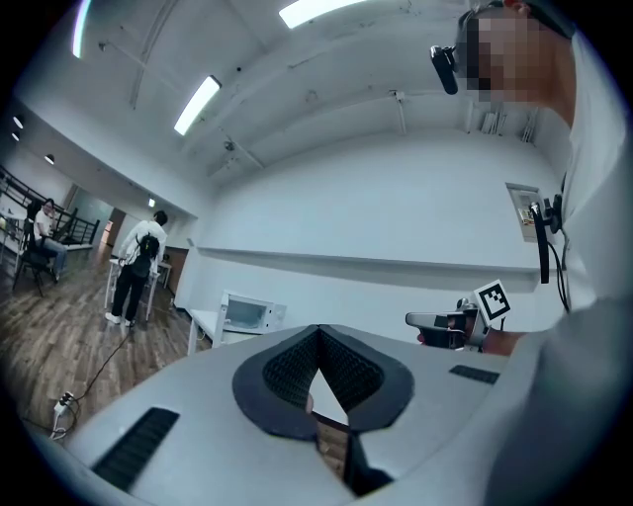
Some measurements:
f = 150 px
Q1. So how far away from us is the spot at pixel (442, 323) in this picture? Use m. Number only.
A1. 0.20

Q2. So how far away from us is the spot at pixel (206, 198) in this picture? Use m. Number only.
A2. 2.84

Q3. Where along the depth axis is the spot at pixel (302, 199), counting from the camera? Use m. Number only.
A3. 1.59

Q4. Estimate the distance from the camera to the spot at pixel (334, 154). Use m. Number only.
A4. 1.61

Q5. What's nearer the camera in this picture, the spot at pixel (262, 144) or the spot at pixel (309, 290)?
A5. spot at pixel (309, 290)

Q6. What's the depth to the spot at pixel (340, 122)? Use m. Number only.
A6. 1.42

